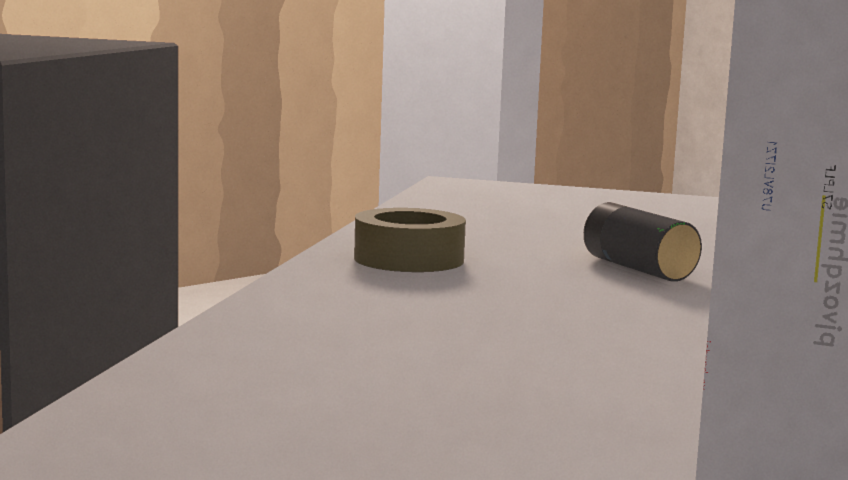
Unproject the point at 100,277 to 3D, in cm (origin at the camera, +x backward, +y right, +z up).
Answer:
(-158.1, -38.9, -4.5)

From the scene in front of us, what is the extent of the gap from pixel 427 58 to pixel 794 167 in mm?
2037

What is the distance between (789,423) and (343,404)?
5.45 inches

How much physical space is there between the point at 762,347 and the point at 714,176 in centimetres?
454.7

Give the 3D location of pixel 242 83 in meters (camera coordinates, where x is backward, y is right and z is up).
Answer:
(-3.473, -0.479, 0.413)

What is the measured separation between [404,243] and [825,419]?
11.07 inches

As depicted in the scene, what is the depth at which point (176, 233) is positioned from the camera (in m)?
1.788

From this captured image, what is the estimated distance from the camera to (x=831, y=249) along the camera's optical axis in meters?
0.289

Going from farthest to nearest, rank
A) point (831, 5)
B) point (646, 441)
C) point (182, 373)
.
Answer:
point (182, 373)
point (646, 441)
point (831, 5)

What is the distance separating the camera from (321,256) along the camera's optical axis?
58.3 centimetres

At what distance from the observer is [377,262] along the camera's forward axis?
0.562m

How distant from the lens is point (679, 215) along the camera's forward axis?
717mm

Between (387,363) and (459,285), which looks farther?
(459,285)

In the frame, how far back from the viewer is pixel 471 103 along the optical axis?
7.541 ft

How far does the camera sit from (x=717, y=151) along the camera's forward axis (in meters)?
4.712

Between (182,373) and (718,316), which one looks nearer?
(718,316)

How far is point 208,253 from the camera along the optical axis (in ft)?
11.457
